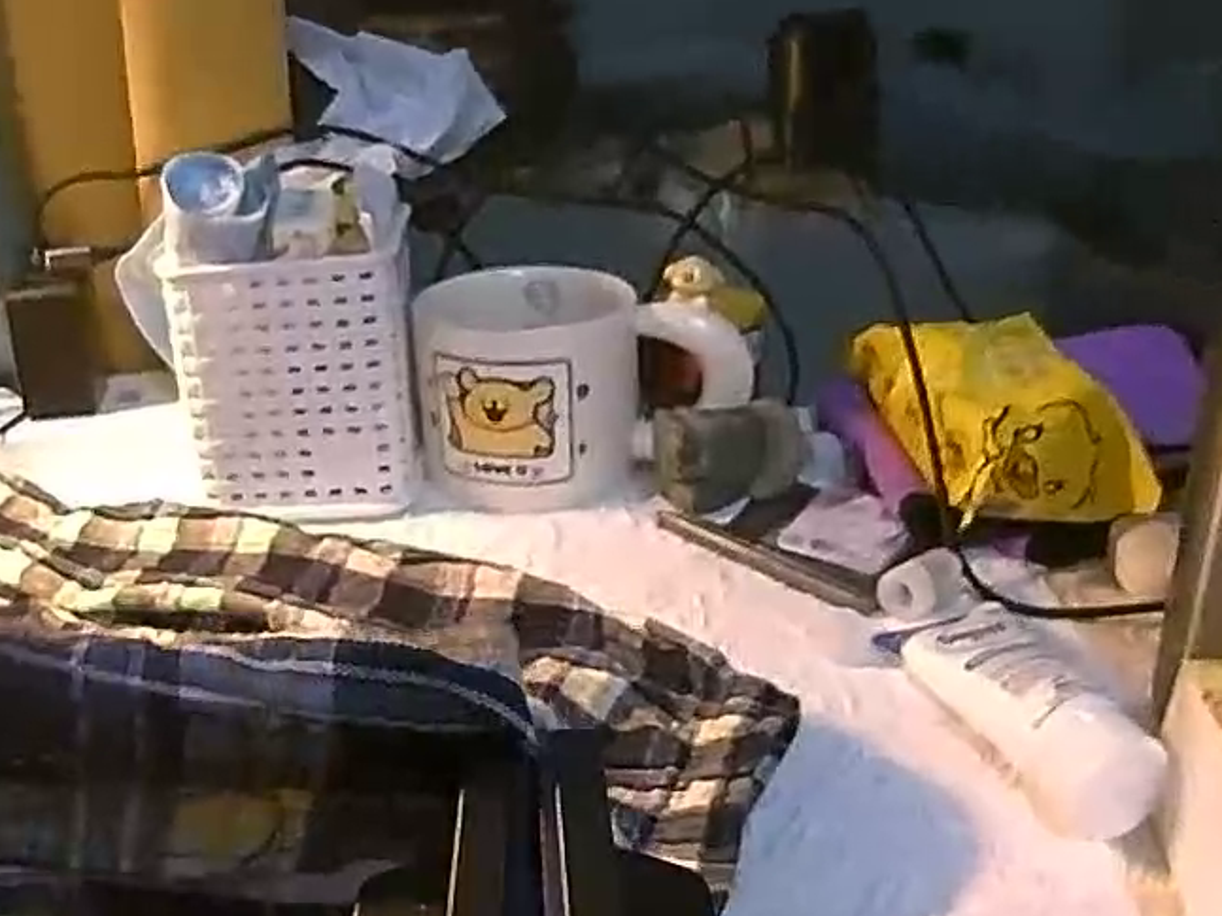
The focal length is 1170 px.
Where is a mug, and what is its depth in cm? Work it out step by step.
Position in the image: (529, 352)
Edges: (420, 388), (752, 388)
Size in the image = 752 − 420 = 332 px
Physical size ≈ 13.9 cm
Distance from the camera = focal length × physical size / size in the image = 1170 × 13.9 / 332 = 49.0 cm
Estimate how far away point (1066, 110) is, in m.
0.63
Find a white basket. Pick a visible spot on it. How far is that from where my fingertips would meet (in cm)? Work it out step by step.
Where the fingertips would meet: at (534, 790), depth ≈ 12.9 cm
White basket: at (288, 352), depth ≈ 45.1 cm
Ahead = object depth − fingertip depth = 45.1 − 12.9 = 32.2 cm
Right of the fingertips ≈ -9.4 cm
Down from the fingertips ≈ -8.3 cm
Straight-line distance = √(ahead² + right² + down²) = √(32.2² + (-9.4)² + (-8.3)²) = 34.6 cm
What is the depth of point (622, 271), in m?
0.58
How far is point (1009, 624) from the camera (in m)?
0.36
